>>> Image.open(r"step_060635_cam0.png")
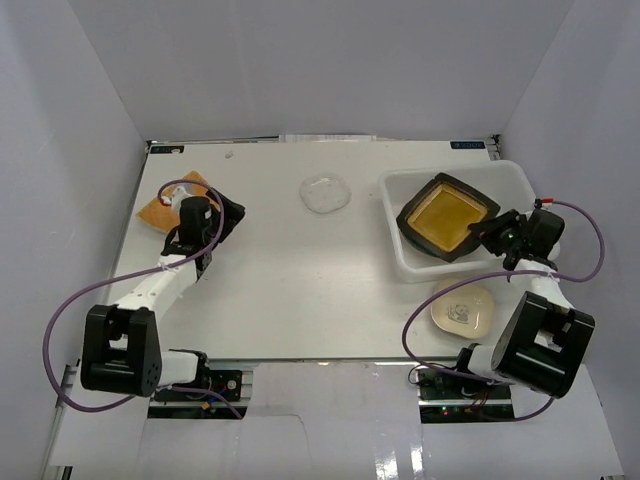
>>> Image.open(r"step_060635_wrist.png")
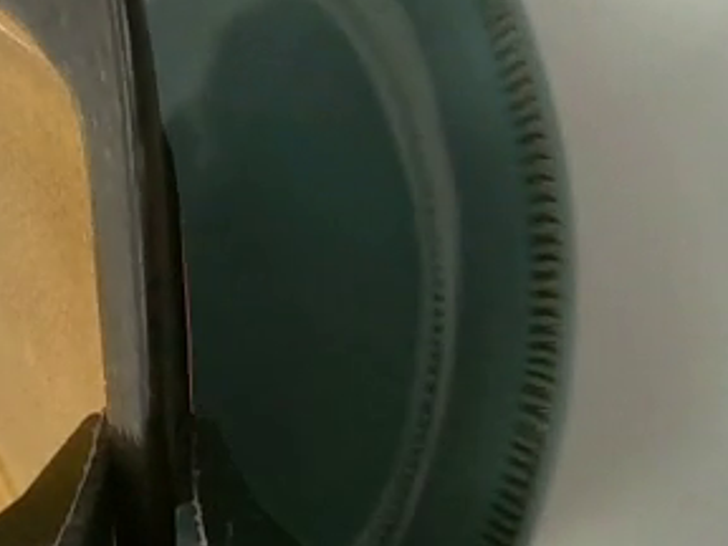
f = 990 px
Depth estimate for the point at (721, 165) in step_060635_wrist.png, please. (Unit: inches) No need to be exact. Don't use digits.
Eight inches.
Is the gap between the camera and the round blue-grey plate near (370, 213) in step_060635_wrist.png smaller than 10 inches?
Yes.
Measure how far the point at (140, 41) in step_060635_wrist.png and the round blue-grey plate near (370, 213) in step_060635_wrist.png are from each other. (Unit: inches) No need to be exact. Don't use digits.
Three inches.
